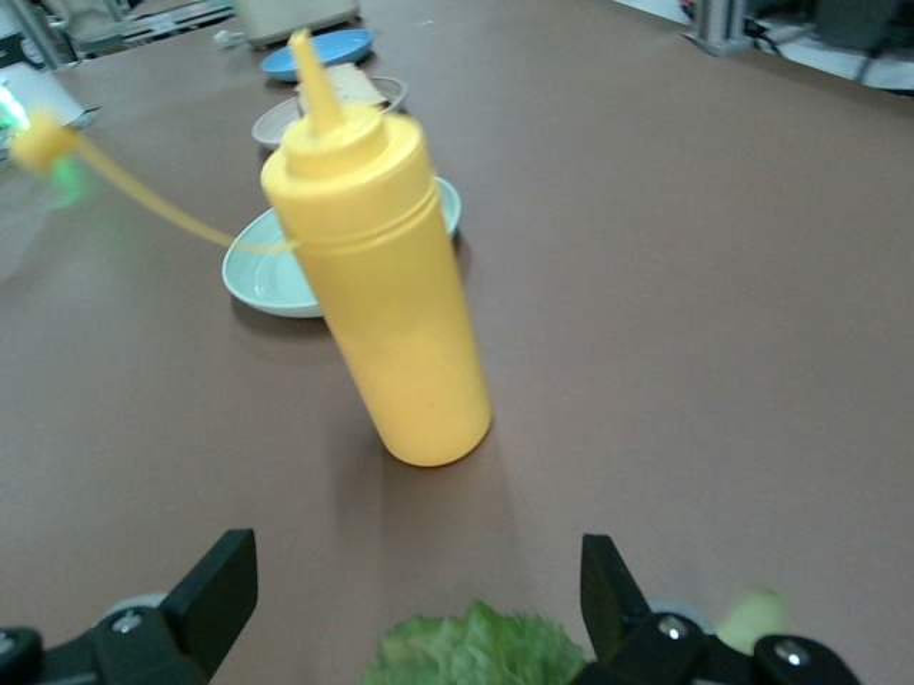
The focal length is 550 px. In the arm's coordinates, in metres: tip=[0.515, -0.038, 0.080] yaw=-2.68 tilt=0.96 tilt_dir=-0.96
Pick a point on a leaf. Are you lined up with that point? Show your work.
Leaf: at (479, 650)
Going straight down, the gripper lands at: (471, 634)
Error right in the image ≈ 0.003 m
Error up in the image ≈ -0.006 m
Image right, in the arm's axes = (cos(yaw), sin(yaw)) = (cos(-2.68), sin(-2.68)) = (-0.895, -0.445)
Image up, in the arm's axes = (-sin(yaw), cos(yaw)) = (0.445, -0.895)
Move = error right · image right + error up · image up = 0.003 · (-0.895, -0.445) + (-0.006) · (0.445, -0.895) = (-0.005, 0.004) m
New position = tip + move = (0.515, -0.038) + (-0.005, 0.004) = (0.510, -0.034) m
Length of the move = √((-0.005)² + 0.004²) = 0.006 m
Lined up (within 0.02 m)? 0.006 < 0.02, so yes
